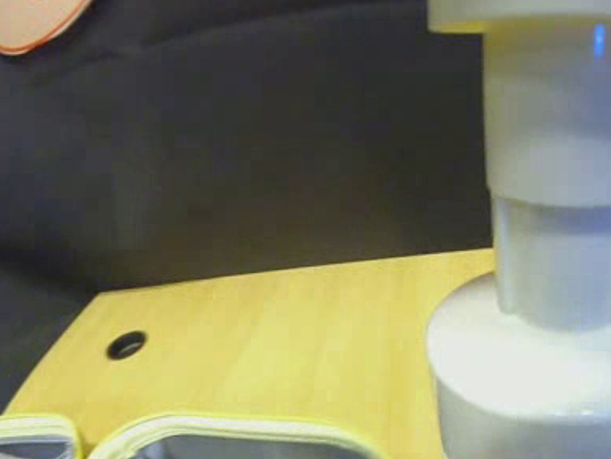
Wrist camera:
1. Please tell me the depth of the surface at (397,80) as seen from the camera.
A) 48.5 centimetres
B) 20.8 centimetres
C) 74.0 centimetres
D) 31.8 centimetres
A
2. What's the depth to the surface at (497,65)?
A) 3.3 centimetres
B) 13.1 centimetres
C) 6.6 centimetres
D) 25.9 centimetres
C
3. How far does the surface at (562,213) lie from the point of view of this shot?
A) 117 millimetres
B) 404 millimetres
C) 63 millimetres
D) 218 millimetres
C
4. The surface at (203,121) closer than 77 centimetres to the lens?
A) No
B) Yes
B
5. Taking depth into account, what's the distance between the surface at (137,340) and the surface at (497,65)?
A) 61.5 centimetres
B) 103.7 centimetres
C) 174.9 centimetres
A
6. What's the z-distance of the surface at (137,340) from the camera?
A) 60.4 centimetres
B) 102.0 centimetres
A
